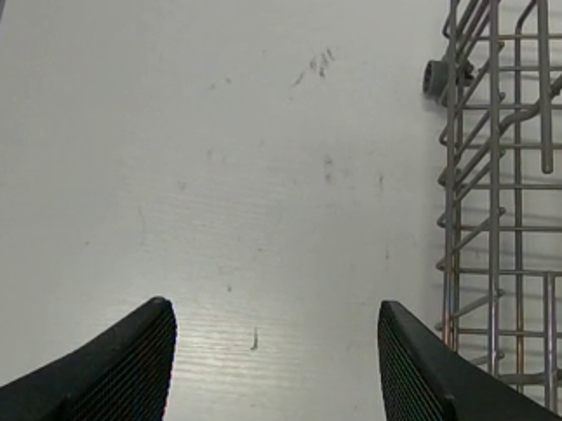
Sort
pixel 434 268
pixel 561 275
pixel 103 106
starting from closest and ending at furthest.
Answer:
1. pixel 561 275
2. pixel 434 268
3. pixel 103 106

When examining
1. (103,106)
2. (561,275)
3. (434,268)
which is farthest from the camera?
(103,106)

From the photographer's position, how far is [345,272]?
47.0 cm

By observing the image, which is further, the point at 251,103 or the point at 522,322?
the point at 251,103

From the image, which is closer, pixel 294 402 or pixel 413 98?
pixel 294 402

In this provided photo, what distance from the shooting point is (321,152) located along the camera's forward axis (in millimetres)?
497

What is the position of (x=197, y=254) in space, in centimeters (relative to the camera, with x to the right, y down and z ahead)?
(-5.7, 3.1, 47.1)

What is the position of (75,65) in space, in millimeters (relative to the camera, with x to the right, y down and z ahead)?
(-153, -108, 515)

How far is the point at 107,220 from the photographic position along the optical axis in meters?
0.48

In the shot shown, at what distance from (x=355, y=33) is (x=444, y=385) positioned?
464 mm

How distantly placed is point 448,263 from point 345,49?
0.607 feet

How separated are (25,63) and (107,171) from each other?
109 millimetres

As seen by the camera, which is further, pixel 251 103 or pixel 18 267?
pixel 251 103

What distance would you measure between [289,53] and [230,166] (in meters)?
0.10

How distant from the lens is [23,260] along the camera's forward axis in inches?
18.41

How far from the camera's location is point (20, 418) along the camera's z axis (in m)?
0.08

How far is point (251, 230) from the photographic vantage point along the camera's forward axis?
1.567ft

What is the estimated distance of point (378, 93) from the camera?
0.51 metres

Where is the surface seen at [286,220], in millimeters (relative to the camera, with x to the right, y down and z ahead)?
(4, 7, 481)

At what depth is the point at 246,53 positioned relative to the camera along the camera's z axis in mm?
521

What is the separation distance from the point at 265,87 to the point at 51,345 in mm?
237

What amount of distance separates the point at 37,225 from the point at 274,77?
7.91 inches

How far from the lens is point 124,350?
110 millimetres
